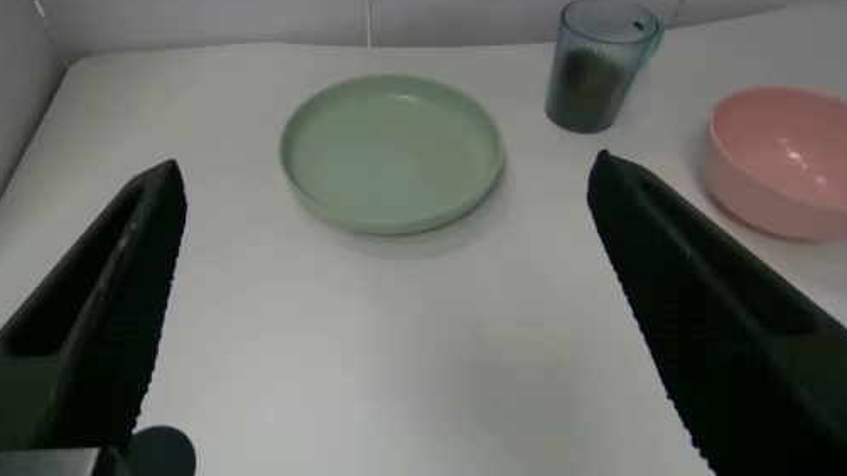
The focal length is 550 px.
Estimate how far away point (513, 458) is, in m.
0.340
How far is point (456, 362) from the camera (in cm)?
38.6
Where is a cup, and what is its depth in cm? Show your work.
Pixel: (603, 73)
Edges: (553, 58), (638, 72)
Apparent size = sqrt((638 - 553)**2 + (72 - 58)**2) = 86 px
Actual size ~ 7.4 cm
Distance = focal length * actual size / apparent size = 550 * 7.4 / 86 = 47.3 cm
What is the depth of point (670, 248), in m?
0.090
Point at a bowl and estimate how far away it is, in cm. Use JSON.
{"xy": [798, 146], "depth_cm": 47.2}
